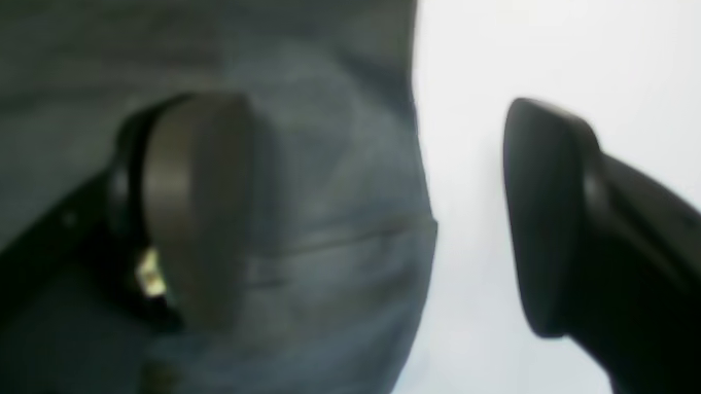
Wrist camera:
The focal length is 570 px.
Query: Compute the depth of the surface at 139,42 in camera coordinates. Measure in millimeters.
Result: Roughly 115 millimeters
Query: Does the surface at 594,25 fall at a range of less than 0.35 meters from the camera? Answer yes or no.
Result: Yes
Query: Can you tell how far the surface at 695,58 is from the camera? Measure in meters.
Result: Roughly 0.180 meters
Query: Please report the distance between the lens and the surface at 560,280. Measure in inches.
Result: Roughly 3.3 inches
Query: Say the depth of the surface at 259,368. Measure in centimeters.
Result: Roughly 16.8 centimeters
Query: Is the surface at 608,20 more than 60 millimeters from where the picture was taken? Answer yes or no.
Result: Yes
